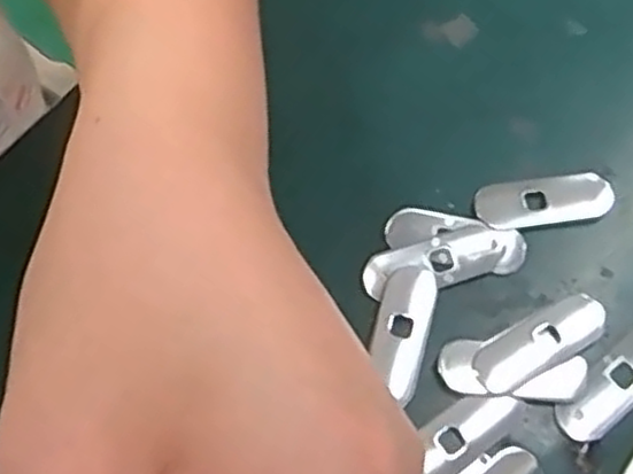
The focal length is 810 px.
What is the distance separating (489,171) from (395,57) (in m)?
0.064

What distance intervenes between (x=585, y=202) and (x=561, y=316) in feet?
0.150

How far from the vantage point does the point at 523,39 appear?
0.327 metres

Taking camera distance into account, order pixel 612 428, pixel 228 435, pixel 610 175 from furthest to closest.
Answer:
1. pixel 610 175
2. pixel 612 428
3. pixel 228 435

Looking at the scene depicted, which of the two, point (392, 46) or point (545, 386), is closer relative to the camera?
point (545, 386)

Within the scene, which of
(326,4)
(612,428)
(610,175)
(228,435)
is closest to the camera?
(228,435)

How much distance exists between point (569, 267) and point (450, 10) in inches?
4.72

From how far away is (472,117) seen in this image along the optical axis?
0.313 metres

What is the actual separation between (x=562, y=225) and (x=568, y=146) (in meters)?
0.035

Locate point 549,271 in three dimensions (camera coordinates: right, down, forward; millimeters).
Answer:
(84, 13, 289)

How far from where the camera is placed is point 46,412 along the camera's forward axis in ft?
0.411

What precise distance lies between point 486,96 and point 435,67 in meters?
0.024

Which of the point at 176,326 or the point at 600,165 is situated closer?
the point at 176,326

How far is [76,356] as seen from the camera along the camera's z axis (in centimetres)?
12.8

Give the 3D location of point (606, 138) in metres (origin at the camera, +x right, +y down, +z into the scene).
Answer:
(0.112, -0.038, 0.306)

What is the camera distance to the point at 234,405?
0.405ft

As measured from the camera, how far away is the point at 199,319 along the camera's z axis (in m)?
0.132

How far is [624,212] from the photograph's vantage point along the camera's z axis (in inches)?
11.61

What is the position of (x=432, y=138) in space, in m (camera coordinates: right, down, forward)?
(0.045, -0.038, 0.309)

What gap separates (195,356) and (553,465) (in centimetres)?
17.6

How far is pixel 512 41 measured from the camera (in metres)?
0.326

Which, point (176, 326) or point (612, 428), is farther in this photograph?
point (612, 428)

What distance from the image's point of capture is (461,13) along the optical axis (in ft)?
1.090
